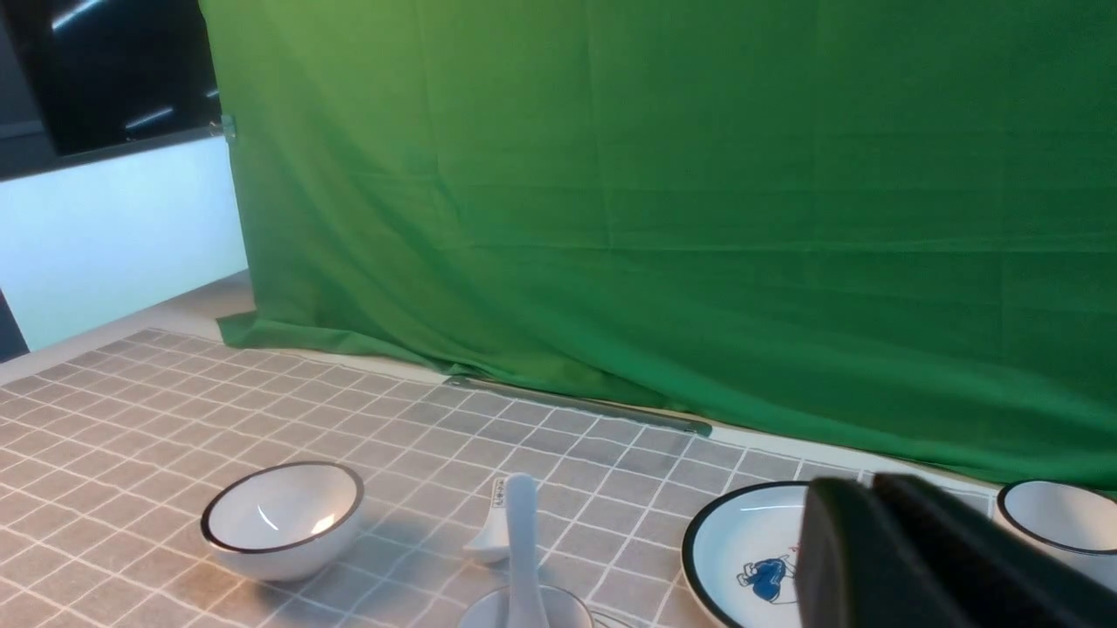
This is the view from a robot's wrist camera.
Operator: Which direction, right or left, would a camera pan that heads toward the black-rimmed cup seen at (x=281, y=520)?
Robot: left
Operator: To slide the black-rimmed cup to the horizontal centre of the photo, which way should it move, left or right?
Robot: right
